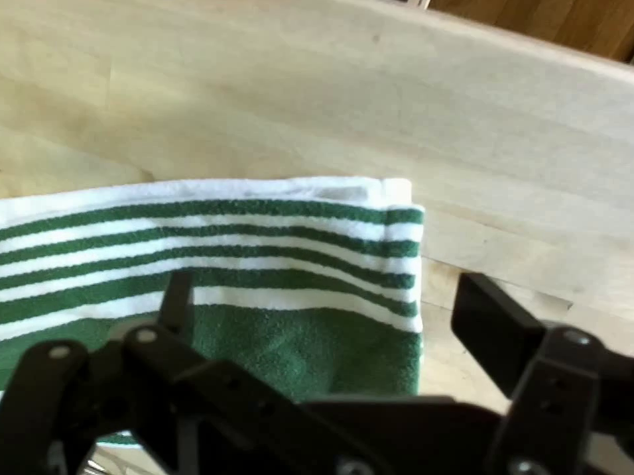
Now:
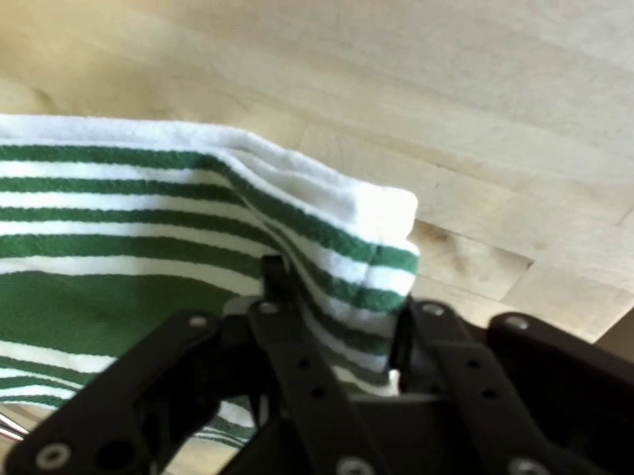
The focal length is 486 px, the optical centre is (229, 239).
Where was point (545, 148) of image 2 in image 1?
[577, 209]
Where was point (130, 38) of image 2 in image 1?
[225, 130]
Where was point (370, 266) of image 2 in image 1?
moved
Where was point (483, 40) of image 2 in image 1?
[520, 127]
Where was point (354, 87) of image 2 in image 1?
[413, 164]
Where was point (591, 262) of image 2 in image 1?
[624, 303]
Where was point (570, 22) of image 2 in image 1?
[592, 113]
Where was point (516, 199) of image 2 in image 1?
[555, 251]
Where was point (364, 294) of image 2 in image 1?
moved
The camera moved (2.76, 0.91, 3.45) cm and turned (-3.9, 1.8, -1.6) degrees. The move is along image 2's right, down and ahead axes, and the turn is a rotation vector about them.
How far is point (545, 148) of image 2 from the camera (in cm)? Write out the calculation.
Match in image 1: (577, 209)
Lens distortion: small
Corrected for the turn = (577, 209) rotated by (3.9, -1.8, 1.6) degrees = (557, 186)
Shift in y = 186 - 148 = 38 px
Pixels from centre = 186 - 239 = -53 px
Depth = (focal length * move down - pixels from centre * move ahead) / shift = (486 * 0.91 - (-53) * 3.45) / 38 = (442.26 - (-182.85)) / 38 = 625.11 / 38 = 16.5 cm
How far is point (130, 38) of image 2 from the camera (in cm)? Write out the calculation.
Match in image 1: (225, 130)
Lens distortion: small
Corrected for the turn = (225, 130) rotated by (3.9, -1.8, 1.6) degrees = (213, 94)
Shift in x = 213 - 130 = 83 px
Pixels from centre = 213 - 229 = -16 px
Depth = (focal length * move right - pixels from centre * move ahead) / shift = (486 * 2.76 - (-16) * 3.45) / 83 = (1341.36 - (-55.2)) / 83 = 1396.56 / 83 = 16.8 cm
